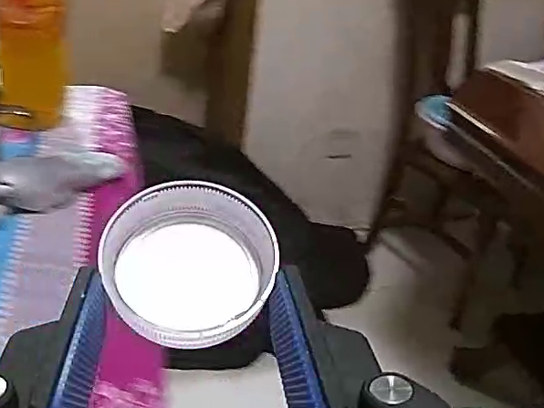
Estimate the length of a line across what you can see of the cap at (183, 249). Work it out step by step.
Physical size ~ 4.1 cm
Endpoints: (151, 187), (230, 339)
Apparent size = sqrt((230 - 151)**2 + (339 - 187)**2) = 171 px
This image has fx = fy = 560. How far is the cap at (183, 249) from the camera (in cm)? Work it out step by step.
Depth = focal length * physical size / apparent size = 560 * 4.1 / 171 = 13.4 cm
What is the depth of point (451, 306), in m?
1.484
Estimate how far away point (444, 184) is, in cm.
141.9
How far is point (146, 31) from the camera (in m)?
1.749
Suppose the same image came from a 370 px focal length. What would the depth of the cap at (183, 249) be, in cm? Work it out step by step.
Depth = focal length * physical size / apparent size = 370 * 4.1 / 171 = 8.9 cm
